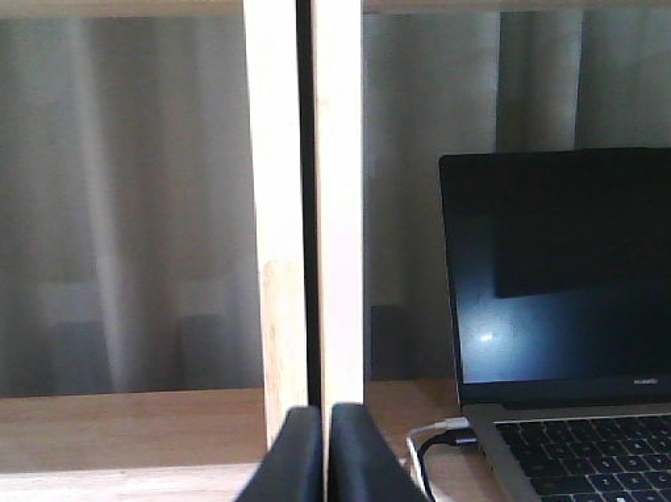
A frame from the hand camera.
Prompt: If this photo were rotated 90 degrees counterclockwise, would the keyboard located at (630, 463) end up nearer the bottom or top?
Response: top

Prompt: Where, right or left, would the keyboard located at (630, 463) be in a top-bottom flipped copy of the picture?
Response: right

